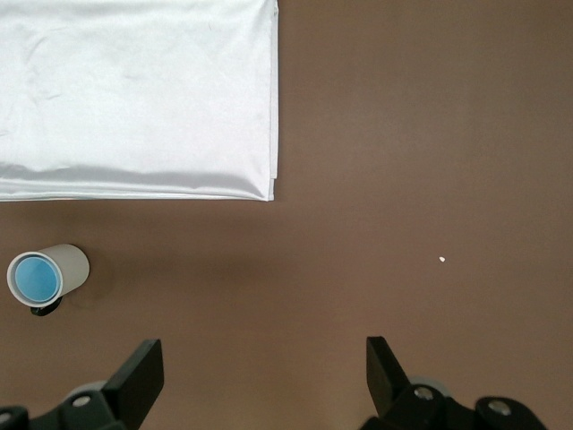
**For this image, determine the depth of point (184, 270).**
Maybe 25.2 in.

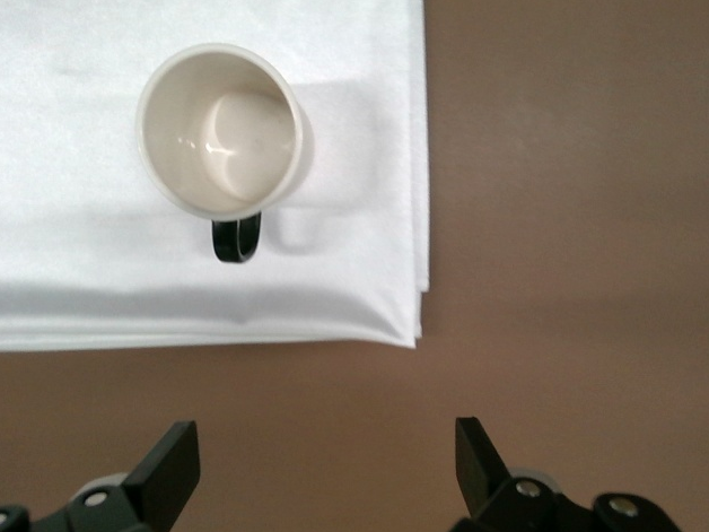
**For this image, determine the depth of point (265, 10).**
Maybe 12.0 in.

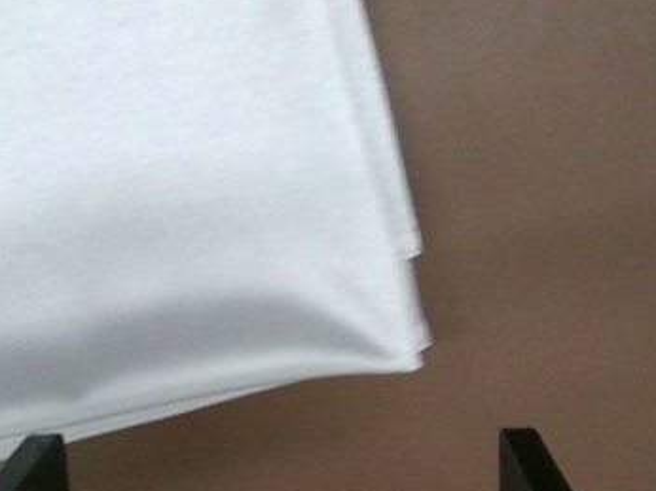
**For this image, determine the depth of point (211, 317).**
Maybe 11.4 in.

